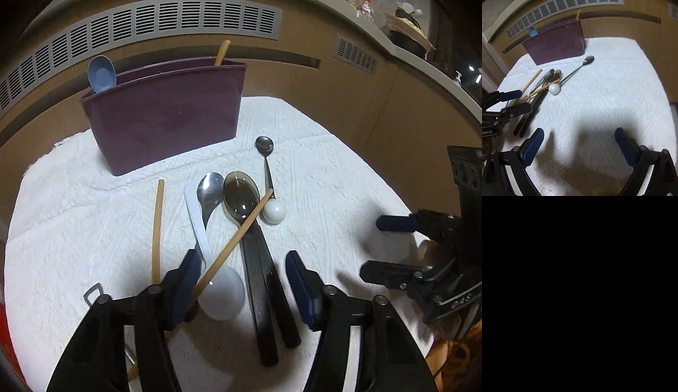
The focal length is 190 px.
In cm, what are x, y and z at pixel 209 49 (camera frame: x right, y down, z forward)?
(-5.6, -26.2, 23.2)

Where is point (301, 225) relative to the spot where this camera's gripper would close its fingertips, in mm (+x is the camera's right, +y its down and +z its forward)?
(50, -17, 16)

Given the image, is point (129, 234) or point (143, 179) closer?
point (129, 234)

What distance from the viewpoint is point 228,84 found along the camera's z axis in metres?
0.167

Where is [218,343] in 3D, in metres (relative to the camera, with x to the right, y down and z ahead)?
(-0.014, 0.083, 0.087)

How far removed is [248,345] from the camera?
0.290 feet

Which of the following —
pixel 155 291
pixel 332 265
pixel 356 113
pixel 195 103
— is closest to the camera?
pixel 155 291

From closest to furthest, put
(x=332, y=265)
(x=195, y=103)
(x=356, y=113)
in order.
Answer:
1. (x=332, y=265)
2. (x=195, y=103)
3. (x=356, y=113)

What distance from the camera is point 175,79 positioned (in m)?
0.135

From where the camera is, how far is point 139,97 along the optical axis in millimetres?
129

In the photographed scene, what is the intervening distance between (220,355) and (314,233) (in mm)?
114

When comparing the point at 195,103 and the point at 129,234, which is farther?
the point at 195,103

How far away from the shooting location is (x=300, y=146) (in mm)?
225

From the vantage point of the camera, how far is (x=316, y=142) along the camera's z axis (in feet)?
0.771

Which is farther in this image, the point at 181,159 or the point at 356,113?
the point at 356,113

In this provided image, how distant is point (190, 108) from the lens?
16.8cm

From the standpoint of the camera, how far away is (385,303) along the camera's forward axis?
0.054m

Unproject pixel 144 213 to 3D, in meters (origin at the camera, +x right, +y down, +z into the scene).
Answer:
(-0.083, 0.009, 0.143)

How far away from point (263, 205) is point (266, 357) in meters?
0.112

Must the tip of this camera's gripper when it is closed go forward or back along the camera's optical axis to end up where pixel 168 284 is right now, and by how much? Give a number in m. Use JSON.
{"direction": "back", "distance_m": 0.053}

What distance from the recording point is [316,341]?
89 millimetres

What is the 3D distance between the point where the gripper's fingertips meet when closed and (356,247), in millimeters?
99

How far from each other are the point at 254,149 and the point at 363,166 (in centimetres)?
15.6

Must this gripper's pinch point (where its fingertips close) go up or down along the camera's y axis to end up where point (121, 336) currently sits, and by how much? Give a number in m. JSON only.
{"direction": "down", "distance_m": 0.023}

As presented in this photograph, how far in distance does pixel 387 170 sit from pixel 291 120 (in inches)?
30.01

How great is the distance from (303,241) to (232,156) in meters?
0.119

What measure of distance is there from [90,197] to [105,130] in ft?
0.230
